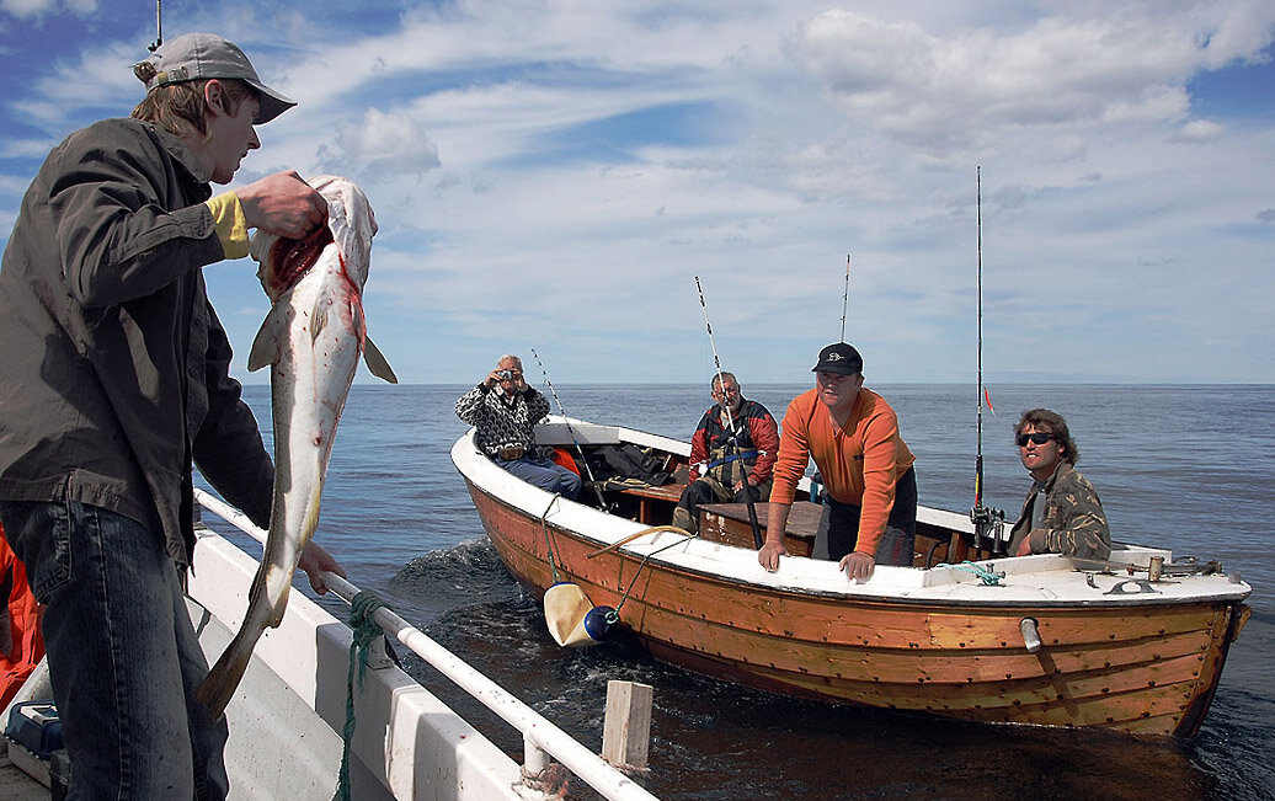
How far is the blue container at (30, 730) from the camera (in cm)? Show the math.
Opposite edges: (3, 733), (62, 733)
Real span: about 18.8 cm
Span in pixels = 62 - 3 = 59 px
Focal length: about 910 px
Depth = focal length * real span / span in pixels = 910 * 18.8 / 59 = 290.0 cm
